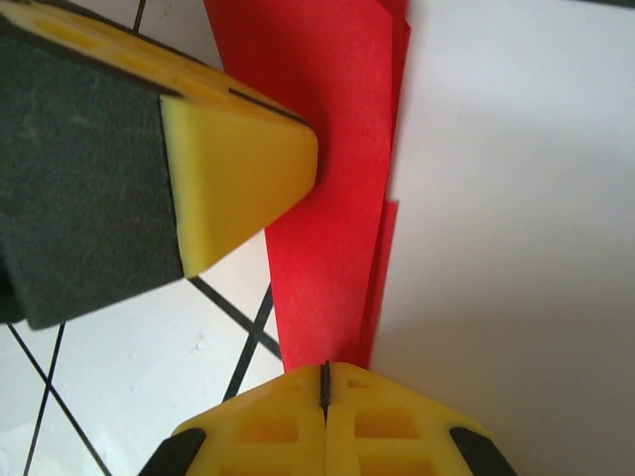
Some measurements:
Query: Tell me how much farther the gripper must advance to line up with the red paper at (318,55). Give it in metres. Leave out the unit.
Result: 0.037
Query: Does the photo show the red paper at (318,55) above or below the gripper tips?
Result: above
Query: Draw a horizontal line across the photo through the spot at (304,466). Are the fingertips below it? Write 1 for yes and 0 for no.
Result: 0
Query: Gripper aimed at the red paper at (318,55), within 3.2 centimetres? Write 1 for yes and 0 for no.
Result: 0
